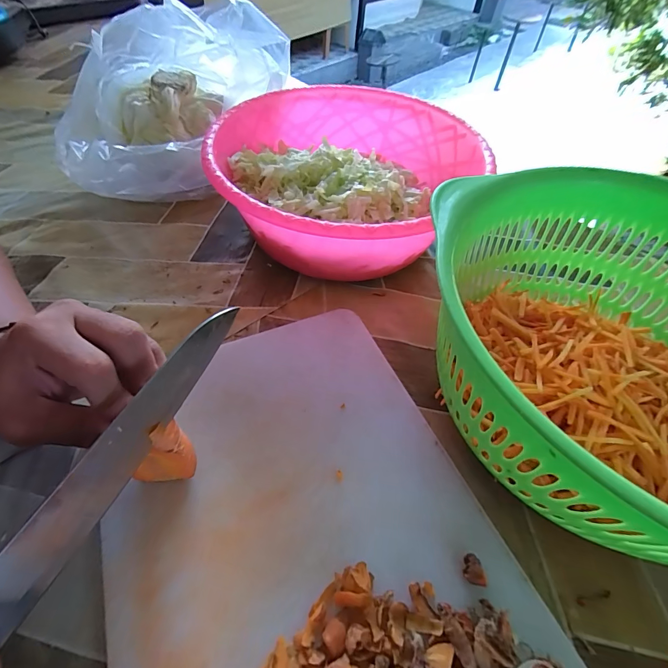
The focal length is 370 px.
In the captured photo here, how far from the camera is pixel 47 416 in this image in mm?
170

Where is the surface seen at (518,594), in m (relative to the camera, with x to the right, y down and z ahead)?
(0.092, 0.130, 0.201)

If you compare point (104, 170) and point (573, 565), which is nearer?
point (573, 565)

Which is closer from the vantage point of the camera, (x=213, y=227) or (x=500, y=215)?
(x=500, y=215)

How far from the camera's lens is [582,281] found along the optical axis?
28.8 cm

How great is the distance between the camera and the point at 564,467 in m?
0.14

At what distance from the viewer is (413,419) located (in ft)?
0.83

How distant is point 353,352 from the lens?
11.02 inches

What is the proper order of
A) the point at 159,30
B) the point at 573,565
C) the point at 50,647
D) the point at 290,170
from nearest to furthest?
the point at 50,647 → the point at 573,565 → the point at 290,170 → the point at 159,30

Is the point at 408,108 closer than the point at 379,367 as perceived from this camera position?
No

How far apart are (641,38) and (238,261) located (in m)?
1.98

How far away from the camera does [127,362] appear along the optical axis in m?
0.17

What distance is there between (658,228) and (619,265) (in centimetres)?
3.1

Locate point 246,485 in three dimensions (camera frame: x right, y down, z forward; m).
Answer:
(-0.052, 0.089, 0.220)

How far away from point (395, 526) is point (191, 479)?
119 mm

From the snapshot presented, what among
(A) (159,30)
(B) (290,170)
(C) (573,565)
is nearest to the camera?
(C) (573,565)

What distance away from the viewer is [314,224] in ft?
0.79

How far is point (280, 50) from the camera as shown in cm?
36.8

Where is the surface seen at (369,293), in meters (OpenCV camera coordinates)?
(0.030, -0.037, 0.327)

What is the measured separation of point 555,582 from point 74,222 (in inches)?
18.41

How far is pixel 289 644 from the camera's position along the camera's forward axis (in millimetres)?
179

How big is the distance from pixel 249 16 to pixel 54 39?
0.62 meters

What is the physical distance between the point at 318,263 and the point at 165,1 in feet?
0.99
